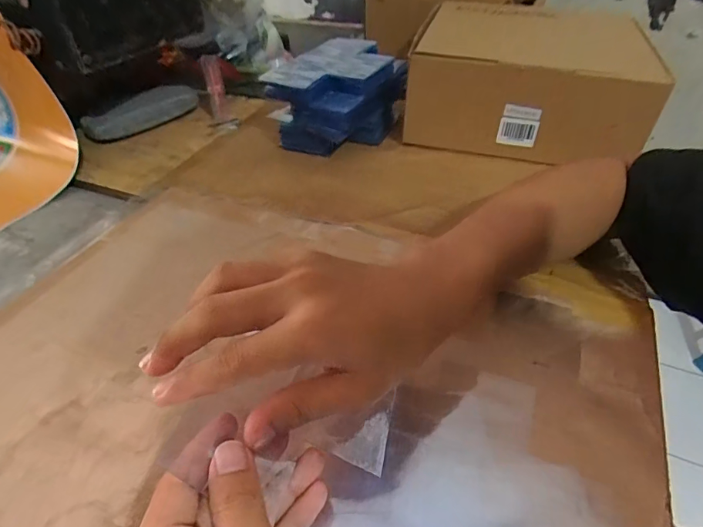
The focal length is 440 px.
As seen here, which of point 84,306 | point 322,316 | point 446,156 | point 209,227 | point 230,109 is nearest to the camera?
point 322,316

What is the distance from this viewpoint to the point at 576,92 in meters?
0.45

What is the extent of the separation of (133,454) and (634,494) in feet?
0.93

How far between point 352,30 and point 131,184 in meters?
0.74

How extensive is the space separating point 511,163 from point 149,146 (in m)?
0.47

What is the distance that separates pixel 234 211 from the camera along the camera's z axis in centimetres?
45.1

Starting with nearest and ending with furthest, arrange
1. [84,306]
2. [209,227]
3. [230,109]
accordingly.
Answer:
[84,306], [209,227], [230,109]

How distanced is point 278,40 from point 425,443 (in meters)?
0.71

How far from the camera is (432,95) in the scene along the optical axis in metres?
0.50

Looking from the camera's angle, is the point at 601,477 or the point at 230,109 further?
the point at 230,109

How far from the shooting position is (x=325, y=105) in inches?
19.49

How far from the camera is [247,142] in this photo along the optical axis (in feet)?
1.88

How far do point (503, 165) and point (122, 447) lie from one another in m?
0.47

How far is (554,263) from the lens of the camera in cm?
37.2

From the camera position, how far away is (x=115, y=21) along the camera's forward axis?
483 mm

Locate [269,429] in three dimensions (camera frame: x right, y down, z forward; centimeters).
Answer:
(-4.0, 8.1, 21.3)

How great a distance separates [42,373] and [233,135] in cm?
39.1

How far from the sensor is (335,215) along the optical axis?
17.04 inches

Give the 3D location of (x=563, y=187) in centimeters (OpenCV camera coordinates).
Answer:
(16.3, -5.8, 33.7)

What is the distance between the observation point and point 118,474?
25.2 cm

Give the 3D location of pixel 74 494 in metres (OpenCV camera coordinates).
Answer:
(-0.154, 0.129, 0.244)

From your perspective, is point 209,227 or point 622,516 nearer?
point 622,516
